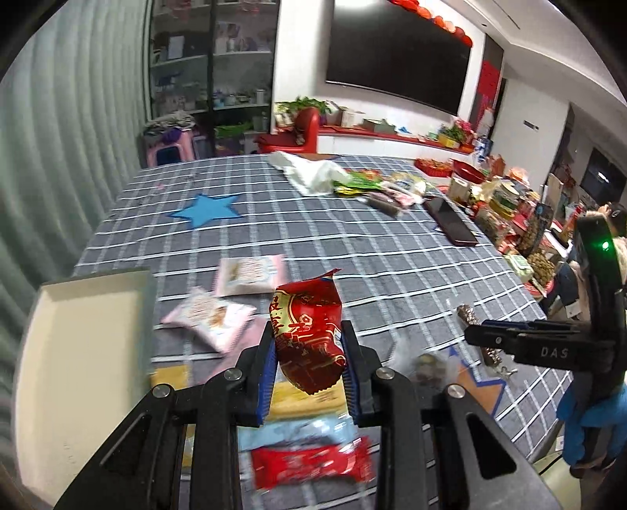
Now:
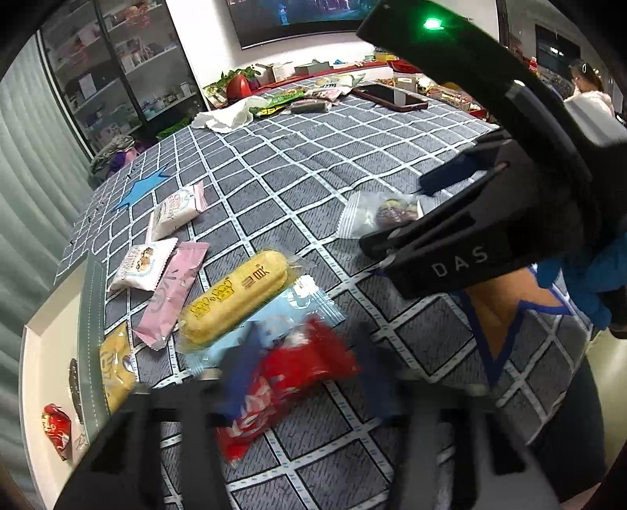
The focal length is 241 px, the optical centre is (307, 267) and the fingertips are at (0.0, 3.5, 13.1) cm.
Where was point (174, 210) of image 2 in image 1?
[253, 277]
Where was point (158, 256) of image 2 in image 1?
[231, 321]
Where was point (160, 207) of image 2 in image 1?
[237, 262]
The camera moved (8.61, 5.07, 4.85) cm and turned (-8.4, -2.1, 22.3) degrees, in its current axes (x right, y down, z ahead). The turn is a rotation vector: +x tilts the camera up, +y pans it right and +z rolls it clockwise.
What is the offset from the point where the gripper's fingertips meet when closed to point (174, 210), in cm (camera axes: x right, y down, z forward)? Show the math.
Match in image 1: (253, 277)
Lens distortion: too large to triangulate
Estimated depth ≈ 21.0 cm
Right of the camera ≈ -13.3 cm
Down from the camera ≈ -5.8 cm
Offset = (right, down, depth) - fingertips = (-13.3, -5.8, 21.0) - (0.0, 3.5, 13.1) = (-13.3, -9.3, 7.9) cm
Is that point where the fingertips would close? no
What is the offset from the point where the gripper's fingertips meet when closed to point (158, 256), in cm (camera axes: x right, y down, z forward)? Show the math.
Match in image 1: (231, 321)
Lens distortion: too large to triangulate
Estimated depth ≈ 18.2 cm
Right of the camera ≈ -13.1 cm
Down from the camera ≈ -1.0 cm
Offset = (right, down, depth) - fingertips = (-13.1, -1.0, 18.2) - (0.0, 3.5, 13.1) = (-13.1, -4.5, 5.1) cm
Is that point where the fingertips would close? no
